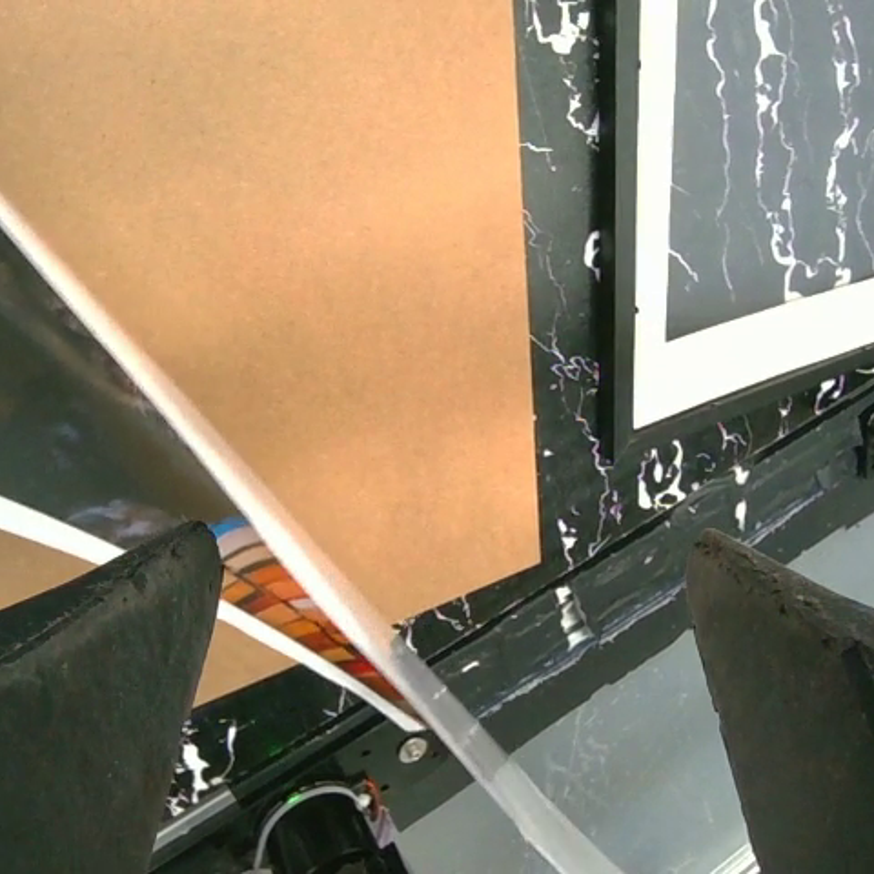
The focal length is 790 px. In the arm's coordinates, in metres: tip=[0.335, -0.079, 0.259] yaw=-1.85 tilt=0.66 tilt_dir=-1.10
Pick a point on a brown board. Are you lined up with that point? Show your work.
Brown board: pixel (248, 153)
Spot straight below the gripper: (181, 279)
Gap right in the picture ≈ 0.034 m
Gap up in the picture ≈ 0.049 m
Picture right, in the arm's axes = (cos(yaw), sin(yaw)) = (cos(-1.85), sin(-1.85)) = (-0.276, -0.961)
Picture up, in the arm's axes = (-sin(yaw), cos(yaw)) = (0.961, -0.276)
Move = gap right · picture right + gap up · picture up = 0.034 · (-0.276, -0.961) + 0.049 · (0.961, -0.276) = (0.038, -0.046) m
Target = tip + move = (0.335, -0.079) + (0.038, -0.046) = (0.373, -0.125) m
Length of the move = √(0.038² + (-0.046)²) = 0.060 m
Lined up (within 0.02 m)? 0.060 ≥ 0.02, so no
